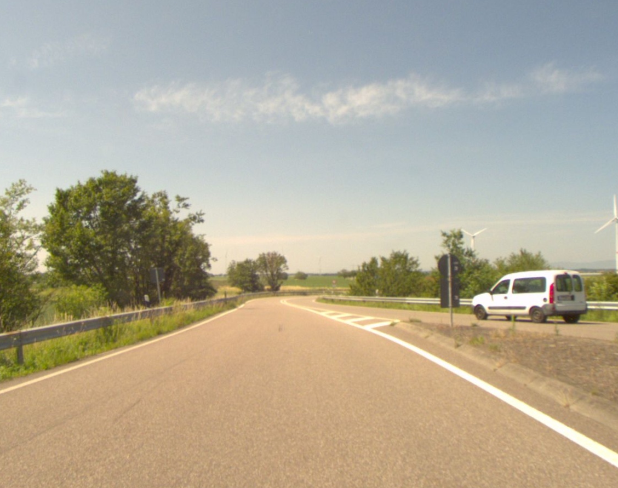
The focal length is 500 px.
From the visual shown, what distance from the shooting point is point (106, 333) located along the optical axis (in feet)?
42.8

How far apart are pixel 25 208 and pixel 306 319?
12.0 meters

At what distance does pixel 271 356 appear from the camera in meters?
10.3

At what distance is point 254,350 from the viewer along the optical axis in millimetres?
10998

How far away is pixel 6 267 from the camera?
1421cm

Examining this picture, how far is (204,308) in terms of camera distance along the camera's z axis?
21.8 m

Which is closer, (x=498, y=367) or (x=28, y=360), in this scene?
(x=498, y=367)

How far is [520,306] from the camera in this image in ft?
58.5

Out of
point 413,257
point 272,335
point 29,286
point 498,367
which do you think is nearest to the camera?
point 498,367

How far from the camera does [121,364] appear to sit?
32.7ft

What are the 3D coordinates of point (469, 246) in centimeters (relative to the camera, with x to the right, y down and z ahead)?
(1068, 27, 3563)

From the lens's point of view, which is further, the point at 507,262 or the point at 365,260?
the point at 507,262

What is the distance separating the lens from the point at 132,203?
2815 centimetres

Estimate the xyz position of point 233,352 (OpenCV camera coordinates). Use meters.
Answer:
(-1.75, 2.44, 10.93)

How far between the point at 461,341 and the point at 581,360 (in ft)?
9.63

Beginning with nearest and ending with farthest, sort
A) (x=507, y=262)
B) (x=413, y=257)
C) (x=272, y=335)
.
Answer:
(x=272, y=335) → (x=413, y=257) → (x=507, y=262)

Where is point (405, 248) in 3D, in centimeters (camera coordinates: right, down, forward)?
(923, 55, 5136)

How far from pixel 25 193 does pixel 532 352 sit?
1758 centimetres

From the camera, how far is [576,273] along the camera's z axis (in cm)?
1625

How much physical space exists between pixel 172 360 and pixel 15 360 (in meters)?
3.08

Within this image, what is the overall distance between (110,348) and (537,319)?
1353 centimetres

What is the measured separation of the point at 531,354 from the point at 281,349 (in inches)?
198

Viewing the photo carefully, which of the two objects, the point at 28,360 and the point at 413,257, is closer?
the point at 28,360
